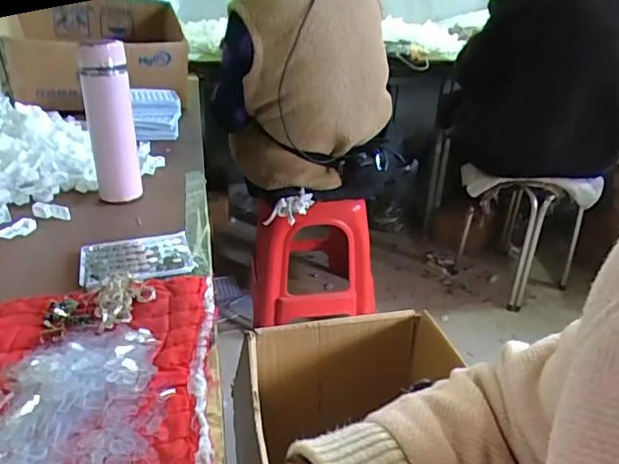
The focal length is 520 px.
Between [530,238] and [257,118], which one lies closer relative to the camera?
[257,118]

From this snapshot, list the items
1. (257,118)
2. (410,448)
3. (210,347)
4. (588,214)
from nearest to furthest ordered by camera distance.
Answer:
(410,448) < (210,347) < (257,118) < (588,214)

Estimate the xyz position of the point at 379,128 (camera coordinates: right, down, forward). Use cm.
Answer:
(19.4, -28.8, 143.8)

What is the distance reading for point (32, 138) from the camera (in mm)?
893

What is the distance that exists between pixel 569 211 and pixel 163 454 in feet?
5.41

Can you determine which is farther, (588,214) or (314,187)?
(588,214)

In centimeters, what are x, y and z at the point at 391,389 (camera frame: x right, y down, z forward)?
(15.8, 30.4, 99.8)

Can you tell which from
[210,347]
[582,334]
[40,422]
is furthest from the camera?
[210,347]

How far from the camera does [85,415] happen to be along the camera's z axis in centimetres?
42.0

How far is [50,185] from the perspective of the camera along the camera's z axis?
2.736ft

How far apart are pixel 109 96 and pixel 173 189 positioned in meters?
0.18

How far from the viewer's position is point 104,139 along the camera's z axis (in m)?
0.79

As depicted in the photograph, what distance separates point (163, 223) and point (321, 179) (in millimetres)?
665

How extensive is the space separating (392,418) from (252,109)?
3.741 ft

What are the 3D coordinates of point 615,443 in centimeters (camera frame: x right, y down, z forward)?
(11.8, 8.2, 19.9)

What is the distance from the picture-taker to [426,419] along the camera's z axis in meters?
0.33

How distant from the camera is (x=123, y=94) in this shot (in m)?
0.76

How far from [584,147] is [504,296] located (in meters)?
0.59

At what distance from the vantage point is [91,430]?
16.17 inches

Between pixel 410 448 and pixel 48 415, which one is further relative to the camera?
pixel 48 415

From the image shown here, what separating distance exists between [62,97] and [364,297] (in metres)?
1.09

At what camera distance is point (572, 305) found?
1811mm

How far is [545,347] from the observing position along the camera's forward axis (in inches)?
13.77
